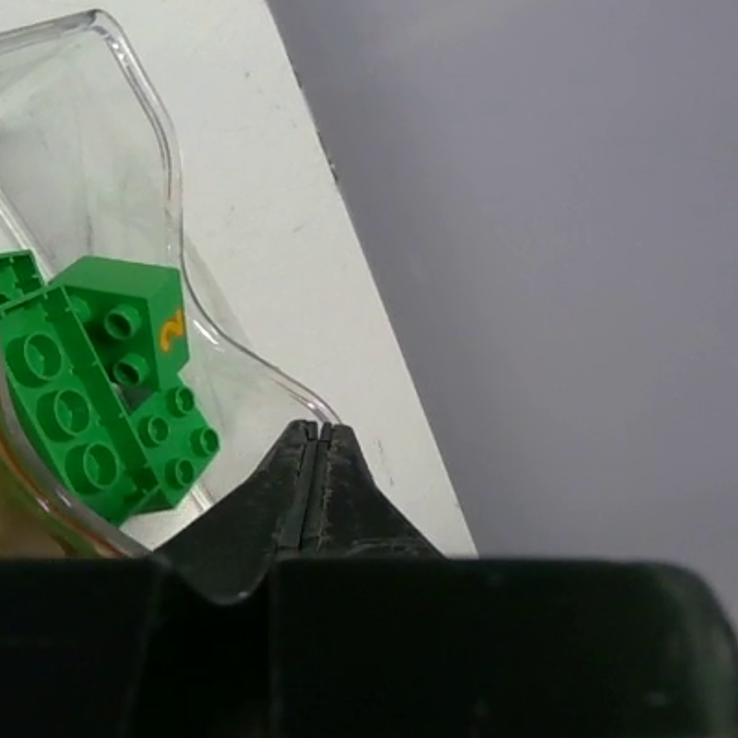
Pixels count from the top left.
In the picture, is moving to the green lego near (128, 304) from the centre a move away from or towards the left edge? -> Towards
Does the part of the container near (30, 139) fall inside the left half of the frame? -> Yes
